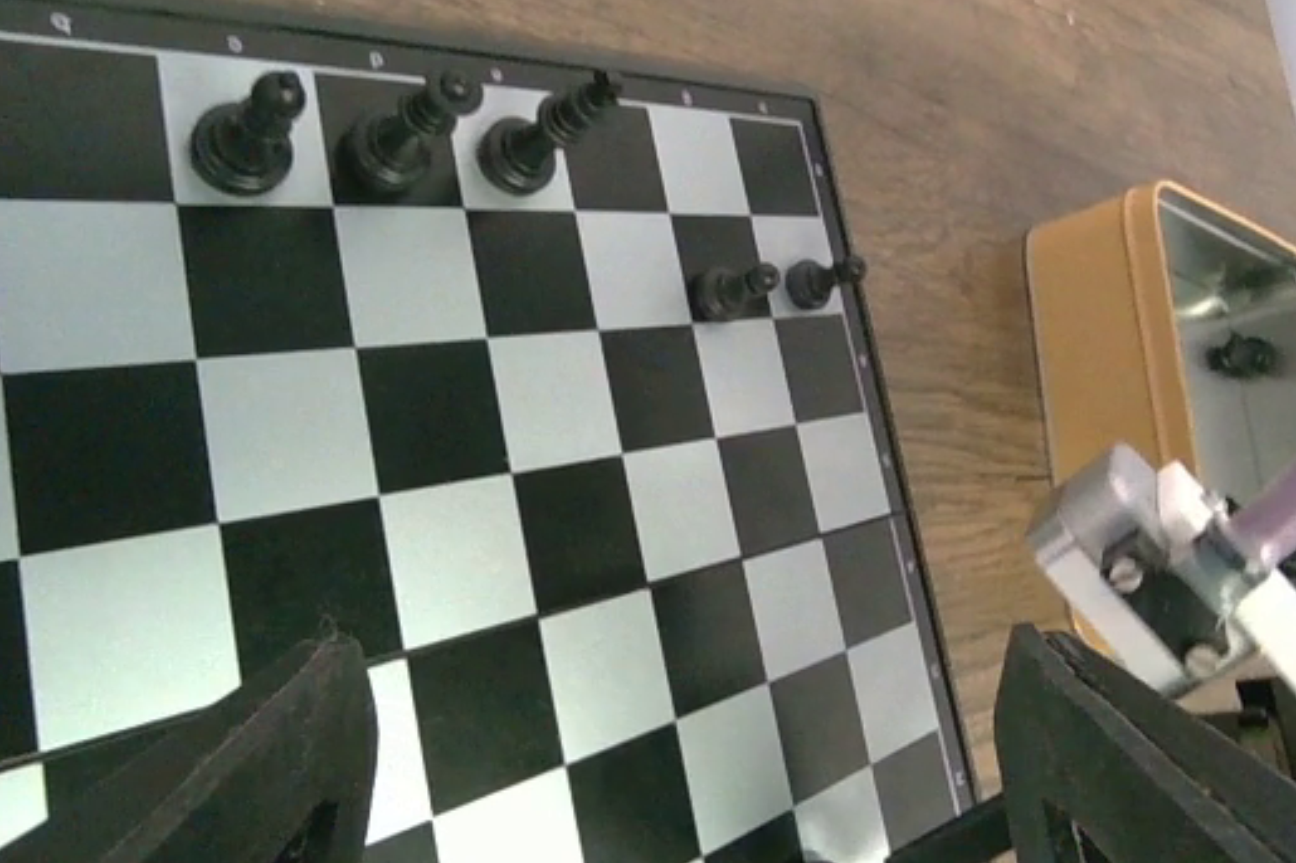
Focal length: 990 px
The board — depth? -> 18.5 centimetres.
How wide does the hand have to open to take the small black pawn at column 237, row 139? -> 1.7 centimetres.
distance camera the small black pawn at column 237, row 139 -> 19.2 centimetres.
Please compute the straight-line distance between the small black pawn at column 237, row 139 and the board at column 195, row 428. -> 5.7 centimetres.
